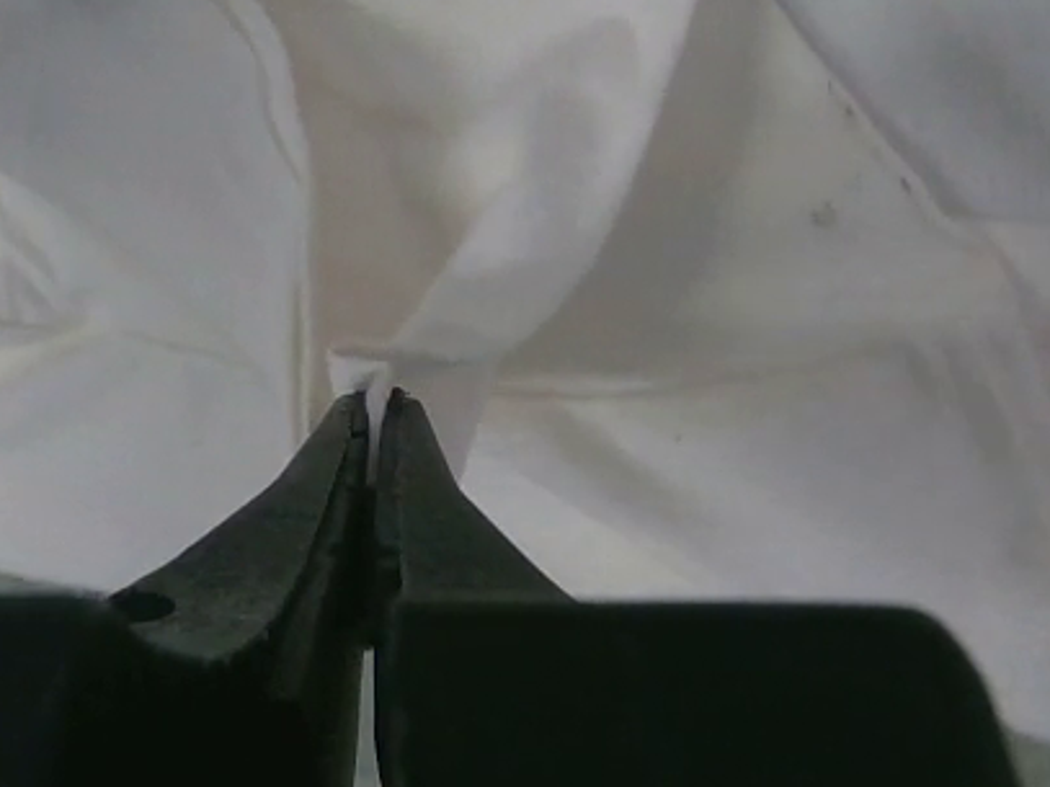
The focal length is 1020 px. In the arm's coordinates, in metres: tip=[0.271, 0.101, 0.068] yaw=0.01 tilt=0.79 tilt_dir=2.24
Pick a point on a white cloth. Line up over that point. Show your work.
White cloth: pixel (610, 65)
Going straight down, the gripper lands at: (544, 322)
Gap right in the picture ≈ 0.012 m
Gap up in the picture ≈ 0.049 m
Picture right, in the arm's axes = (cos(yaw), sin(yaw)) = (cos(0.01), sin(0.01)) = (1.000, 0.010)
Picture up, in the arm's axes = (-sin(yaw), cos(yaw)) = (-0.010, 1.000)
Move = gap right × picture right + gap up × picture up = 0.012 × (1.000, 0.010) + 0.049 × (-0.010, 1.000) = (0.012, 0.049) m
Goal = tip + move = (0.271, 0.101) + (0.012, 0.049) = (0.283, 0.150) m
Distance to move = √(0.012² + 0.049²) = 0.050 m
Lined up to begin with (within 0.02 m)? 0.050 ≥ 0.02, so no
